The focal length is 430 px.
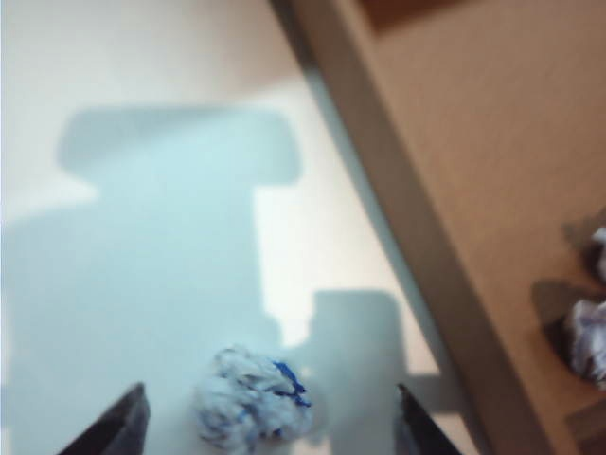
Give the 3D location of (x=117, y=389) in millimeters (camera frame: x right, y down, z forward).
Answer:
(-67, 56, 151)

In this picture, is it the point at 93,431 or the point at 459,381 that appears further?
the point at 459,381

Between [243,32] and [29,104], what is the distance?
0.081m

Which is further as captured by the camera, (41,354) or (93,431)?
(41,354)

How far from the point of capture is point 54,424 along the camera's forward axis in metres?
0.149

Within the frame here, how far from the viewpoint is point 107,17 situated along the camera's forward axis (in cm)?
15.8

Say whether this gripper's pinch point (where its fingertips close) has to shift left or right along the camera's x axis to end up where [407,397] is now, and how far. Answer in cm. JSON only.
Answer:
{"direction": "right", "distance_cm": 2.9}

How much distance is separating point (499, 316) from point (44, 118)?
16.1 centimetres

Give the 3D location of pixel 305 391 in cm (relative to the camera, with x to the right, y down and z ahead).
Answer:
(-0.2, 5.8, 15.2)

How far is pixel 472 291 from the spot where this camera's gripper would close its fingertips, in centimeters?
5.2

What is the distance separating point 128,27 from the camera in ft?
0.518

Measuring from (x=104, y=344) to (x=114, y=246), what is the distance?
34 millimetres

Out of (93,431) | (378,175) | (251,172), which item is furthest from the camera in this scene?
(251,172)

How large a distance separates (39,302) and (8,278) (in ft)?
0.046

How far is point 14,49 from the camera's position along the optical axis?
15.6cm

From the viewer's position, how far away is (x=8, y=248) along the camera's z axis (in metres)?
0.152

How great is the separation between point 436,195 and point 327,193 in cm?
6.4

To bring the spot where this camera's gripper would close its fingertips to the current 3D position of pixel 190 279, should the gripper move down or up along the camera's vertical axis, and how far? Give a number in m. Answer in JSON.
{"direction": "up", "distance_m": 0.020}

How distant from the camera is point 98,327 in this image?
15.1cm

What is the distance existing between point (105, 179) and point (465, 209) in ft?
0.428

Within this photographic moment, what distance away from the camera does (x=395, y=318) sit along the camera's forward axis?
0.509 ft

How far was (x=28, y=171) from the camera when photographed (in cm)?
15.4

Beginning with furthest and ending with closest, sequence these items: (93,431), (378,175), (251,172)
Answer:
(251,172) → (378,175) → (93,431)

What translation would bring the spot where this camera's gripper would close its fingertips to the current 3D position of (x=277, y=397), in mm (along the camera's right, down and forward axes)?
(-2, 20, 52)

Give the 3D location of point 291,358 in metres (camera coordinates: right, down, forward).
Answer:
(-0.007, 0.046, 0.153)

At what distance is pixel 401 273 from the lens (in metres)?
0.156

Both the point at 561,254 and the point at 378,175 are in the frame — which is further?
the point at 561,254
